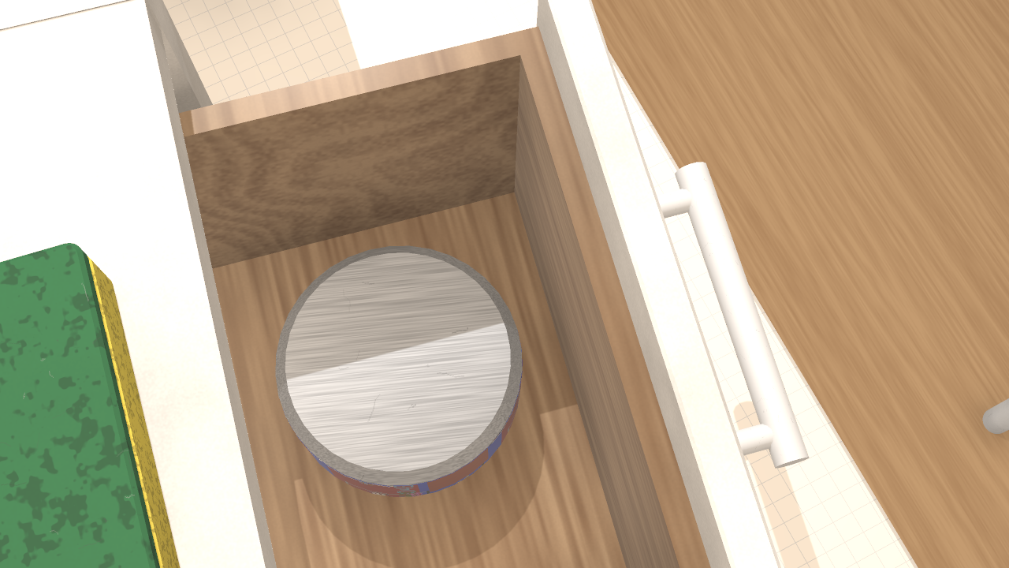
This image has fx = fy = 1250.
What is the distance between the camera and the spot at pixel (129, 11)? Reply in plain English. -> From the look of it, the spot at pixel (129, 11) is 33.1 cm from the camera.
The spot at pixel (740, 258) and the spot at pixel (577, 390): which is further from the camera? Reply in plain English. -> Of the spot at pixel (740, 258) and the spot at pixel (577, 390), the one farther from the camera is the spot at pixel (740, 258).
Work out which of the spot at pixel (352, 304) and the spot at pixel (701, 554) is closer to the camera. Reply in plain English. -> Comparing how far the spot at pixel (352, 304) and the spot at pixel (701, 554) are from the camera, the nearer is the spot at pixel (701, 554).
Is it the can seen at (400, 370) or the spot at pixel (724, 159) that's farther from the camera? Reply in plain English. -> Of the two, the can seen at (400, 370) and the spot at pixel (724, 159), the farther is the spot at pixel (724, 159).
